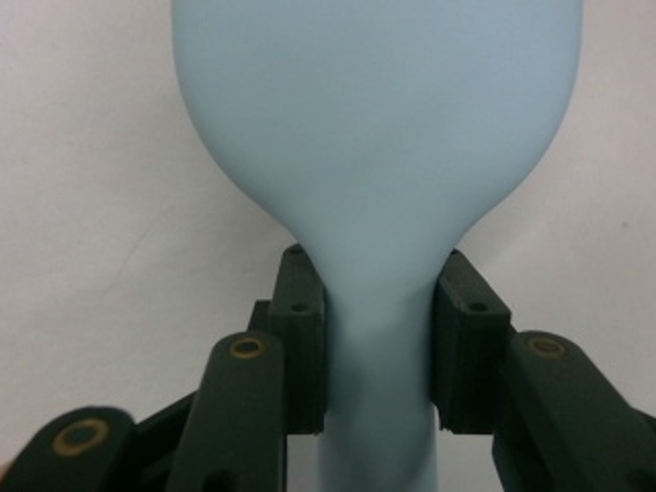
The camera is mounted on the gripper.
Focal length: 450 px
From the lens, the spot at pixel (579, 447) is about 5.0cm away.
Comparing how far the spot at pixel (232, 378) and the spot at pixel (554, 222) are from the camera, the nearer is the spot at pixel (232, 378).
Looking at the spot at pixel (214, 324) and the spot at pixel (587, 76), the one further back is the spot at pixel (587, 76).
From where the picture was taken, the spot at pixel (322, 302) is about 7.9cm away.
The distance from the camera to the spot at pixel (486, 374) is 7.5cm.
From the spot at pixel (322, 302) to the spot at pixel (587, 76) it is 13.7cm.
